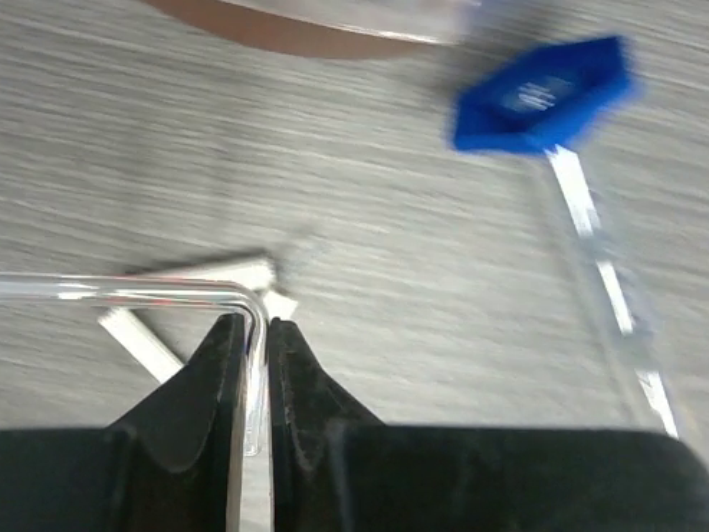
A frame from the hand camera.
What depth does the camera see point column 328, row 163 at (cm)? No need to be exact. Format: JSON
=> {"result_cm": 21}
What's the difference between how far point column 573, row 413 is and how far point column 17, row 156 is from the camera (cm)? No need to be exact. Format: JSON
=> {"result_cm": 9}
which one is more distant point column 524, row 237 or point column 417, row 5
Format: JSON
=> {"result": "point column 524, row 237"}
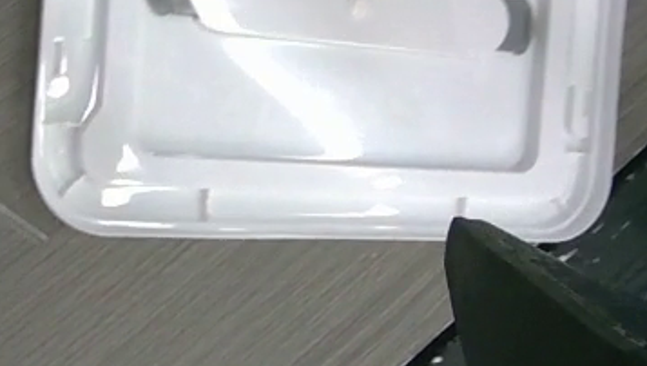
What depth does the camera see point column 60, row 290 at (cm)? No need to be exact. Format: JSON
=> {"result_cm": 33}
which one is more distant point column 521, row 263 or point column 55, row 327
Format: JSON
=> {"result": "point column 55, row 327"}
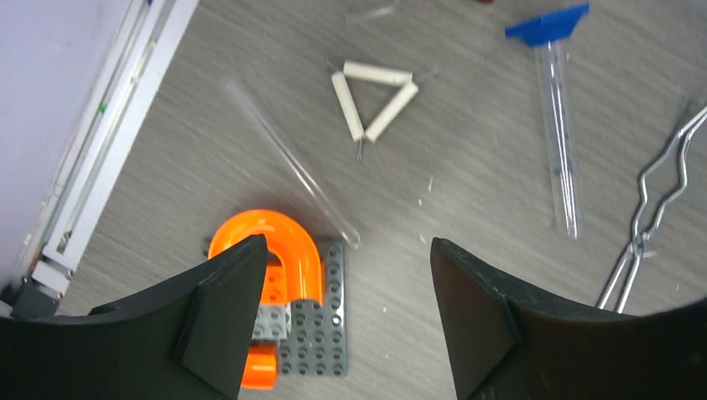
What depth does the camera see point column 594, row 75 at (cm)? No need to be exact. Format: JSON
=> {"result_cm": 28}
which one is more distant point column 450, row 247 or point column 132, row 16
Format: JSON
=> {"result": "point column 132, row 16"}
